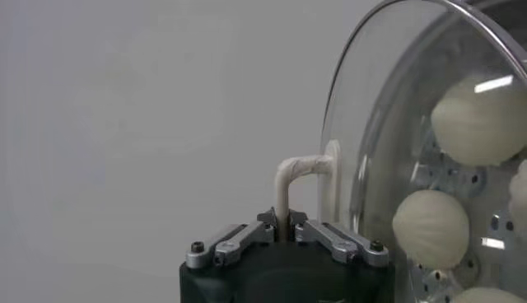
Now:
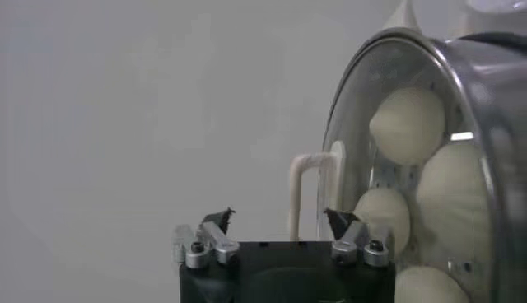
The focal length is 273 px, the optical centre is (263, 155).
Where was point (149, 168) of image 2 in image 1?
[156, 154]
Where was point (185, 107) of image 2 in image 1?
[198, 90]
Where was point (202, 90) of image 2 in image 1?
[217, 72]
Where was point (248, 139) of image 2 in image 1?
[265, 128]
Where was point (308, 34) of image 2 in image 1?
[336, 14]
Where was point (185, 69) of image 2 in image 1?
[200, 48]
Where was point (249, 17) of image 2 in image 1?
out of view
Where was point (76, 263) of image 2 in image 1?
[75, 253]
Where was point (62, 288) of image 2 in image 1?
[59, 278]
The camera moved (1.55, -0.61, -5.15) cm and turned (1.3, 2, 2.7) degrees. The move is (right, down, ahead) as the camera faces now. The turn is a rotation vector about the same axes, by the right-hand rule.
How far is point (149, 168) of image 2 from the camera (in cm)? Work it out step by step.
Match in image 1: (156, 154)
Lens distortion: small
Corrected for the turn = (156, 154) rotated by (-1.3, -2, -2.7) degrees = (145, 166)
Parallax in x = 145 - 149 = -4 px, too small to triangulate
Depth ≈ 55.9 cm
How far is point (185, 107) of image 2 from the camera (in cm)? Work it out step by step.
Match in image 1: (198, 90)
Lens distortion: small
Corrected for the turn = (198, 90) rotated by (-1.3, -2, -2.7) degrees = (185, 99)
Parallax in y = 99 - 107 = -8 px, too small to triangulate
Depth ≈ 58.4 cm
